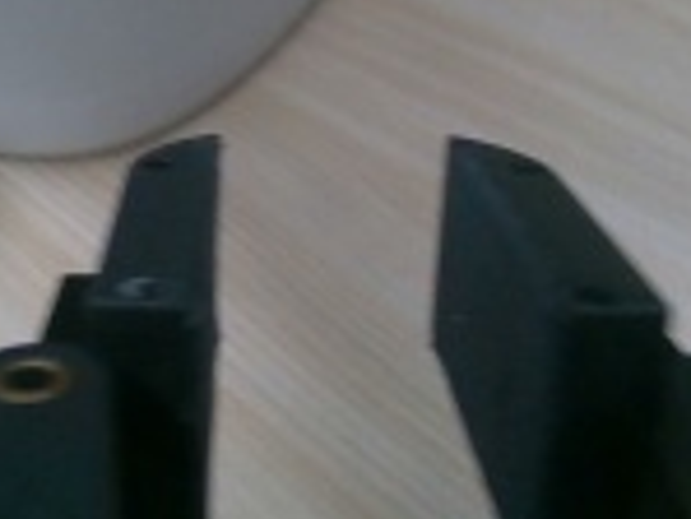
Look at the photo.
camera depth of the spot at pixel <331, 127>:
20.7 centimetres
spatial distance the spot at pixel <382, 326> to the spot at pixel <688, 201>:
6.2 centimetres
distance from camera to the spot at pixel <187, 354>:
7.7 centimetres
